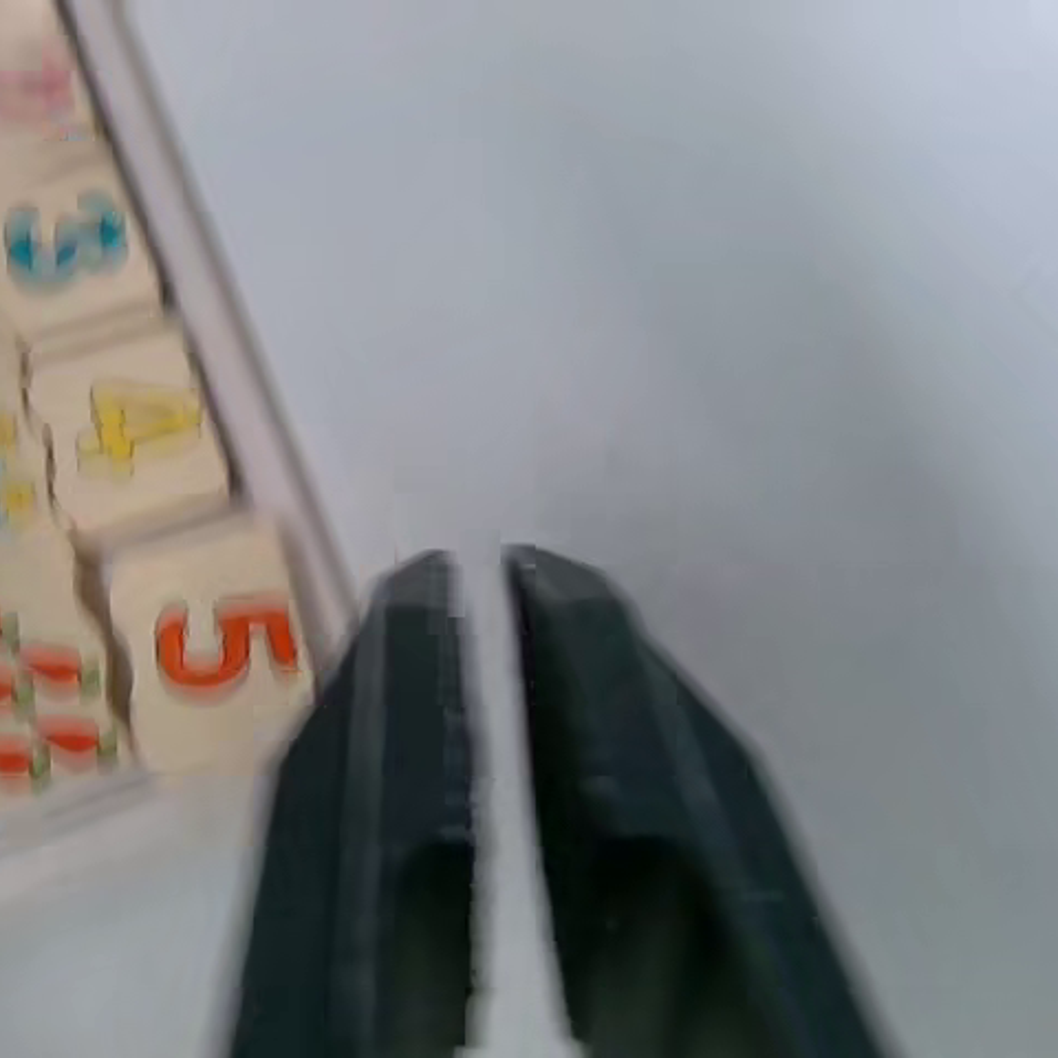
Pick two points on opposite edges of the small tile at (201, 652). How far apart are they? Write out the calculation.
Actual span ≈ 2.6 cm
Edges: (133, 668), (301, 631)
Apparent span = sqrt((301 - 133)^2 + (668 - 631)^2) = 172 px
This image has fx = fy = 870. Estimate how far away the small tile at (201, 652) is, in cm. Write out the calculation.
Depth = focal length * actual span / apparent span = 870 * 2.6 / 172 = 13.2 cm
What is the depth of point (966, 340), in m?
0.166
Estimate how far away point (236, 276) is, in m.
0.157
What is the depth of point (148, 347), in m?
0.149
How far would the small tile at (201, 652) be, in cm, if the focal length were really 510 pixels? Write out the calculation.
Depth = focal length * actual span / apparent span = 510 * 2.6 / 172 = 7.7 cm
